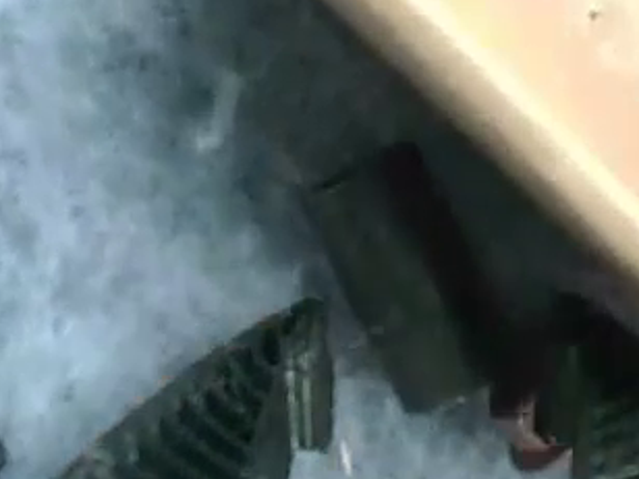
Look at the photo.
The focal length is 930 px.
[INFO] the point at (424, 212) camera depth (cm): 12.7
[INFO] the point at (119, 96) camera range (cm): 13.9
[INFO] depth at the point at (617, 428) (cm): 9.9
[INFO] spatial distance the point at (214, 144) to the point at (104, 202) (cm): 1.8
